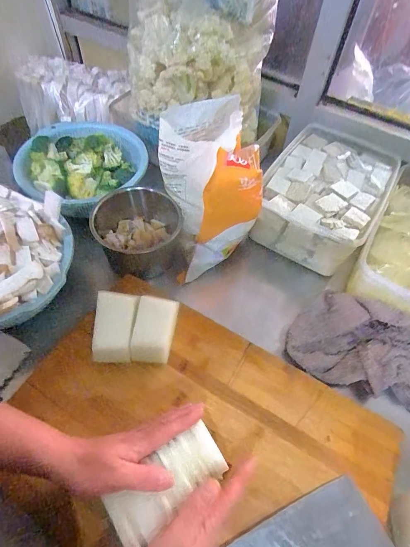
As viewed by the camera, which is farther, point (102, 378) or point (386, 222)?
point (386, 222)

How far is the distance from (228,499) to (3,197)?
1.583ft

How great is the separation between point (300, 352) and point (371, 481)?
16.6 cm

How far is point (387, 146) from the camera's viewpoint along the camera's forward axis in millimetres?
621

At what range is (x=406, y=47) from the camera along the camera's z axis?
42.53 inches

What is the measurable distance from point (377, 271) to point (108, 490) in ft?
1.483

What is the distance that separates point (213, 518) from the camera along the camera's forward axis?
28.5 cm

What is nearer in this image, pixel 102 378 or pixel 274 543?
pixel 274 543

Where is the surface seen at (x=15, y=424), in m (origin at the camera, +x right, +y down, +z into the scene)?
(-0.174, 0.138, 0.300)

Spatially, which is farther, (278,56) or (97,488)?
(278,56)

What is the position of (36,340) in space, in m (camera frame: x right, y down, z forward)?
(-0.236, 0.093, 0.458)

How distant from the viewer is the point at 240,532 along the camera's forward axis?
13.31 inches

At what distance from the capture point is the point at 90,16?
770 mm

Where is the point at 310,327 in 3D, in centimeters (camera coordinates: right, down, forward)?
(15.7, 8.1, 49.0)

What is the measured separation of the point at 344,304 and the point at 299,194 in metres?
0.197

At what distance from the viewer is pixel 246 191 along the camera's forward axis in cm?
47.1

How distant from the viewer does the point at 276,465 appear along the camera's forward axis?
383 millimetres

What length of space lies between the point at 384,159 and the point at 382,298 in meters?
0.285

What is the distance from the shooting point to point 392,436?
1.339ft

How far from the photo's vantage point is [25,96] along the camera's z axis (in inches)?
31.92

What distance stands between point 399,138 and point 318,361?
0.457 m

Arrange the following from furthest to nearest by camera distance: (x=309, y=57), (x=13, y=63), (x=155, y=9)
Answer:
(x=13, y=63)
(x=309, y=57)
(x=155, y=9)

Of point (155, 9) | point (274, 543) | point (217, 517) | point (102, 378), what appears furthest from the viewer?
point (155, 9)
